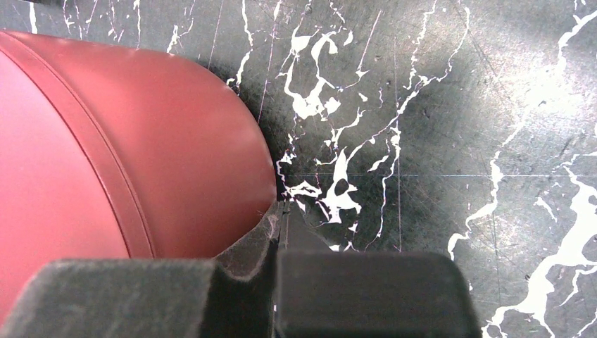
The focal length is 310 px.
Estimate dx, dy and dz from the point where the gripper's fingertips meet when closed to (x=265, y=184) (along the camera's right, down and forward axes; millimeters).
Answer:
(-9, -11, -1)

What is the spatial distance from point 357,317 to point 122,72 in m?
0.12

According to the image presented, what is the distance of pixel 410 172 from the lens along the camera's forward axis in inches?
5.59

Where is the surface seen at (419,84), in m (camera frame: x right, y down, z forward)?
(0.052, -0.038, 0.131)

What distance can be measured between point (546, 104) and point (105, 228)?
15.9 cm

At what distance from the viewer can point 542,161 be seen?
0.394ft

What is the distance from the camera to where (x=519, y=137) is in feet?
0.40

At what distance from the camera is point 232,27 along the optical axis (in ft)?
0.52

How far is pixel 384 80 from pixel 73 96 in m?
0.12

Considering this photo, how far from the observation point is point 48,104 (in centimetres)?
8.4

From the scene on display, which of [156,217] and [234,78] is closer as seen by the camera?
[156,217]

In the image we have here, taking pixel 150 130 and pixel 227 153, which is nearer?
pixel 150 130

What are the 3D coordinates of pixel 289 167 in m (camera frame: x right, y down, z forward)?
(-0.005, -0.003, 0.167)

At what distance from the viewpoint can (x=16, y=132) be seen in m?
0.09

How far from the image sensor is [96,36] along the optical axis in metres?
0.20

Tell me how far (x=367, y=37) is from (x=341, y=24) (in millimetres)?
14

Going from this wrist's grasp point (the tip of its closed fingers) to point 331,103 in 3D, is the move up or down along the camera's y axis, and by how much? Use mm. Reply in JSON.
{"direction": "up", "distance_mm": 51}

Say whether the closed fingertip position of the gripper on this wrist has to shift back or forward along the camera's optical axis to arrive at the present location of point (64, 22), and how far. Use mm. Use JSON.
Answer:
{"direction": "forward", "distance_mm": 61}

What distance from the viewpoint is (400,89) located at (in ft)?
0.44

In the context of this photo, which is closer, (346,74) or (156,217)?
(156,217)

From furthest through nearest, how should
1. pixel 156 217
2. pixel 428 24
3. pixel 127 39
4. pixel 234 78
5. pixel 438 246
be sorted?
pixel 127 39 → pixel 234 78 → pixel 438 246 → pixel 428 24 → pixel 156 217

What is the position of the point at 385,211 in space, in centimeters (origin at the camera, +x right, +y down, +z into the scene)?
(4.3, 2.0, 15.2)

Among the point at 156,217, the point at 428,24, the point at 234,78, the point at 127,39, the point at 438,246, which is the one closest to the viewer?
the point at 156,217

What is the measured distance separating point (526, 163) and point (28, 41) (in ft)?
0.60

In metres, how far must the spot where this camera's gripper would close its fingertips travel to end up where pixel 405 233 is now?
0.06

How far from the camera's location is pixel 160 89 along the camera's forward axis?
11.4cm

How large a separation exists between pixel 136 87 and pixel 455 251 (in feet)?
0.50
